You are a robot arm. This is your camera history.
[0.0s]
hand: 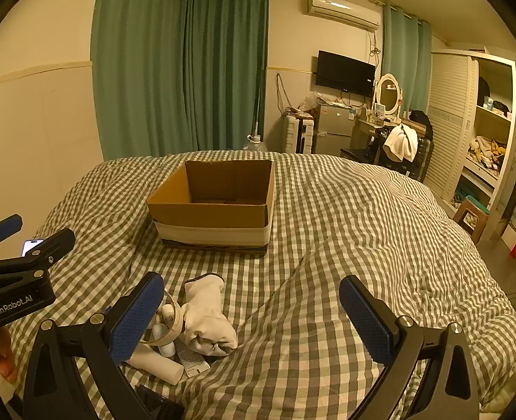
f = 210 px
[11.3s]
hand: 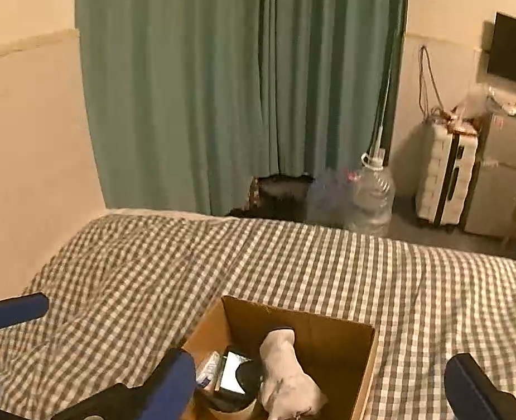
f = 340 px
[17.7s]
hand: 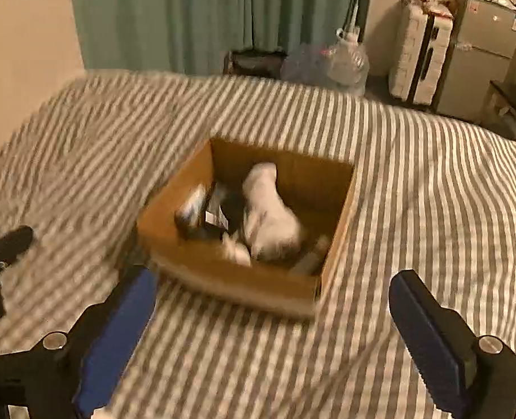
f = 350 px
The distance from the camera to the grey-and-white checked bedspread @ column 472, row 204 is 45.8 cm.
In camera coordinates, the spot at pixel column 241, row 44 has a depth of 232.0 cm.
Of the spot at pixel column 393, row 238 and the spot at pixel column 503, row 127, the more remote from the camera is the spot at pixel column 503, row 127.
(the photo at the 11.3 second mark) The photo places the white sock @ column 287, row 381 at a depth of 38.0 cm.
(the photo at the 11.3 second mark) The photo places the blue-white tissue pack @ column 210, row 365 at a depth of 40.5 cm.
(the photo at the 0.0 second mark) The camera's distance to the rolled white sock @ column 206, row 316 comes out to 23.1 cm.
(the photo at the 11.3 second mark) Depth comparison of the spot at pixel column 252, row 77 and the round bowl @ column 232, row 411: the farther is the spot at pixel column 252, row 77.
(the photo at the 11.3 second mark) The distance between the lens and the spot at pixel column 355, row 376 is 41.4 cm.
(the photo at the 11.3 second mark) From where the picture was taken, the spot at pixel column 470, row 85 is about 180.0 cm away.
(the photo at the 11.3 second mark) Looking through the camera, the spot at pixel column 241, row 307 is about 45.4 cm away.
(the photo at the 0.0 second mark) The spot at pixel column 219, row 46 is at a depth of 181.5 cm.
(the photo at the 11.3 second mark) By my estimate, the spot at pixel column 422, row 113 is 202.0 cm from the camera.
